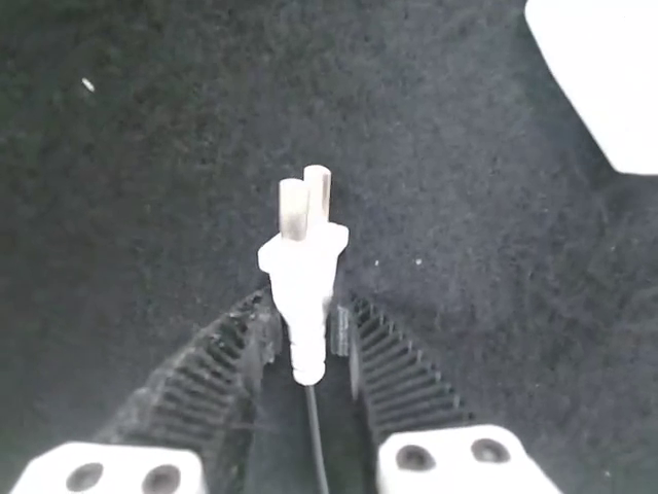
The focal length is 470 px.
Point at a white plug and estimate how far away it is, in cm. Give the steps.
Position in the image: (303, 262)
Edge pixels: (259, 266), (334, 279)
Apparent span = √((334 − 259)² + (279 − 266)²) = 76 px
Real span ≈ 1.9 cm
Distance = focal length × real span ÷ apparent span = 470 × 1.9 ÷ 76 = 11.8 cm
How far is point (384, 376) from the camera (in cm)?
9.2
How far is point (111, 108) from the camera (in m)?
0.11
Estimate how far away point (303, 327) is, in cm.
11.4
